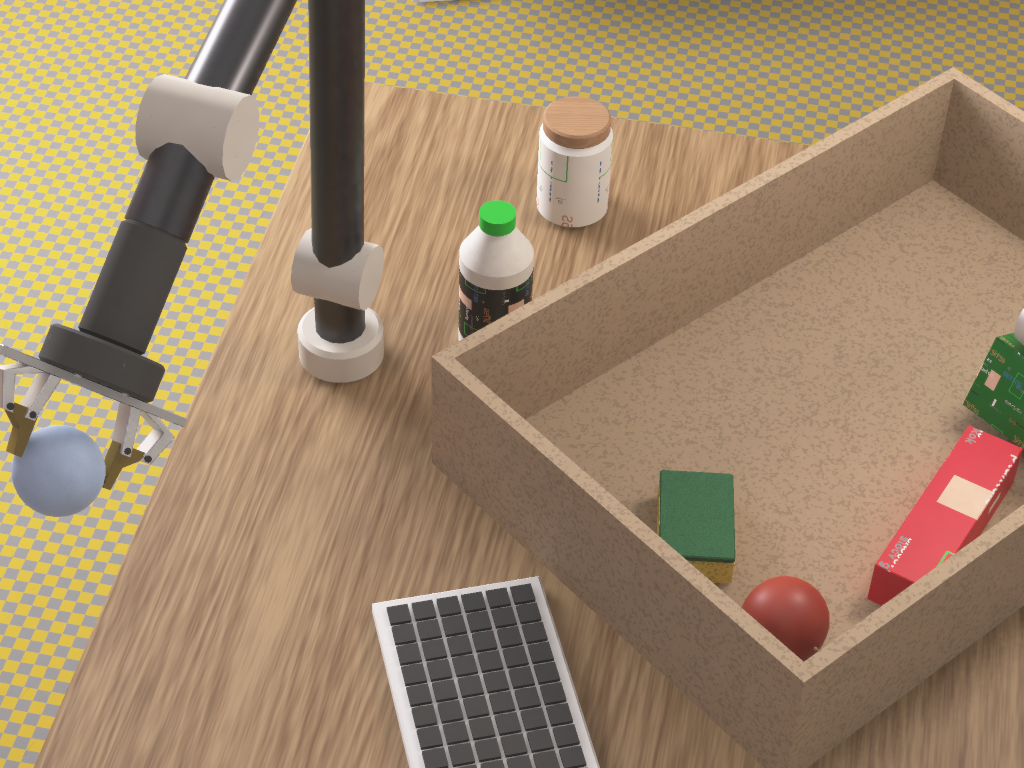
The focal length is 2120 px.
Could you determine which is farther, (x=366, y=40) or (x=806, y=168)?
(x=366, y=40)

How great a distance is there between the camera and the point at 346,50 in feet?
5.152

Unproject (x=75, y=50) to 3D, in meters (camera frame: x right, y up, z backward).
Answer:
(-0.656, 0.501, -3.185)

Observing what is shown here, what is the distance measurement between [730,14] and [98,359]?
217.5cm

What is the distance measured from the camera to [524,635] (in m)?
1.570

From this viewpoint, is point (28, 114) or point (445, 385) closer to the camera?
point (445, 385)

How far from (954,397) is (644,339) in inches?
10.40

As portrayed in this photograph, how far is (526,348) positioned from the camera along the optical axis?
66.39 inches

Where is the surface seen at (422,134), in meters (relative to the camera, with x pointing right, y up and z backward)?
(-0.085, 0.237, -2.014)

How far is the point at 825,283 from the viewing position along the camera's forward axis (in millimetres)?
1873

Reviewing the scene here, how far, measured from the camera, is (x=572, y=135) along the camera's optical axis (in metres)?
1.846

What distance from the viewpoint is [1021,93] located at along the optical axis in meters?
3.166

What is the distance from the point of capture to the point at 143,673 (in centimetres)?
155.6

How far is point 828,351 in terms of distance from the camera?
1812 millimetres

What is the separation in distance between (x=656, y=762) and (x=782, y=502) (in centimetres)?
27.3

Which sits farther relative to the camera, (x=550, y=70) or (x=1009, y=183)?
(x=550, y=70)

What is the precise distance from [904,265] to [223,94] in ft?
2.600
